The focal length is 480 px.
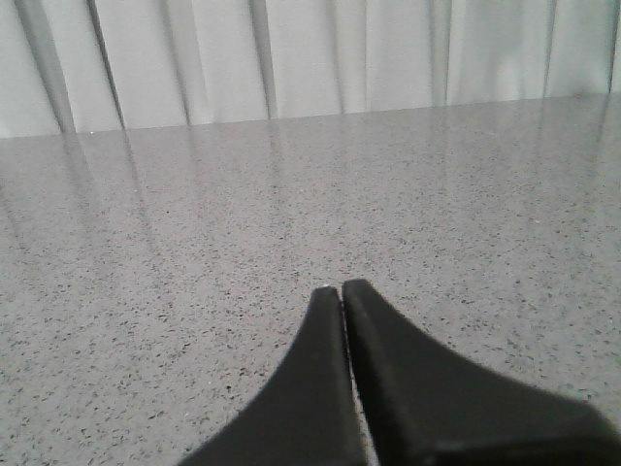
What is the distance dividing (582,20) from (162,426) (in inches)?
28.89

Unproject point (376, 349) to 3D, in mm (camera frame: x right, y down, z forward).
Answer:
(13, 23, 81)

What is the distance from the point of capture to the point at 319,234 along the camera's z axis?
15.25 inches

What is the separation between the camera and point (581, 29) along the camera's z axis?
67.3 centimetres

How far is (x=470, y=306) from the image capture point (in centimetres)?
28.1

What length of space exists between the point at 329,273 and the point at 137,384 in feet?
0.371

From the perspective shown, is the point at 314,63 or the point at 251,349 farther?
the point at 314,63

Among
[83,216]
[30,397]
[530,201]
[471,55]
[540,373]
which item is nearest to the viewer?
[540,373]

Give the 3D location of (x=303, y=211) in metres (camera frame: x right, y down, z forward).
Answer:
(0.004, 0.001, 0.382)

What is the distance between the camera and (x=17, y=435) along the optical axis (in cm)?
22.1

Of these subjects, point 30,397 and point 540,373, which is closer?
point 540,373

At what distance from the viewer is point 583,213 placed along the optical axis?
381 millimetres

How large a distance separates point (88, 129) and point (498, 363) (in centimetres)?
72.9

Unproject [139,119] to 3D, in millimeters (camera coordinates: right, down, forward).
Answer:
(-253, -144, 765)

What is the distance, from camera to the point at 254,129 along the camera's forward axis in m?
0.689

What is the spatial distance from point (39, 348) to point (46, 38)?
2.056ft

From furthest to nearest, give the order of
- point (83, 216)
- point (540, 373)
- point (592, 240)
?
point (83, 216) → point (592, 240) → point (540, 373)

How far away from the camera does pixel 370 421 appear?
57 mm

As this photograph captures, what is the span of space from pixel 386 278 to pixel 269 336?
9.0 cm

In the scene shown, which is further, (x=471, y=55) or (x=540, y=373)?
(x=471, y=55)

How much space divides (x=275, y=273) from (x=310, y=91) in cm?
50.8

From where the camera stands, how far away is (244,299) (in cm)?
30.6

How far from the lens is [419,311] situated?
0.255 m
